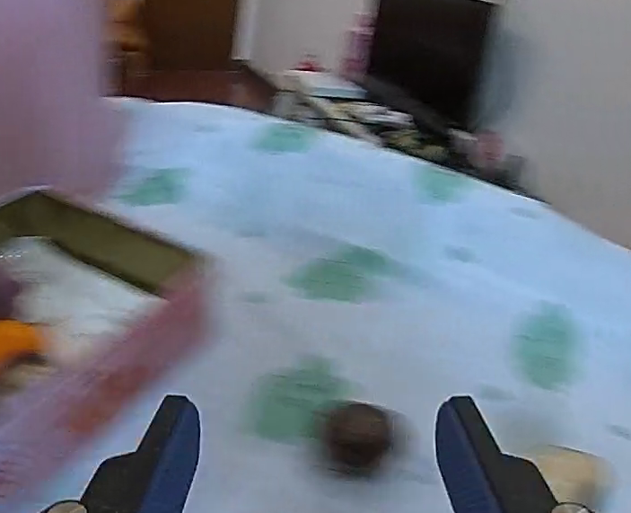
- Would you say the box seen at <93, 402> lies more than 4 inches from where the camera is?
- Yep
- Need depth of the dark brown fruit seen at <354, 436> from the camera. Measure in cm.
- Approximately 22.2 centimetres.
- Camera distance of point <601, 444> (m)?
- I'd estimate 0.264 metres.
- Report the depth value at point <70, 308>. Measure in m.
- 0.296 metres, roughly.
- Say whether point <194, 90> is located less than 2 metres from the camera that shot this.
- Nope
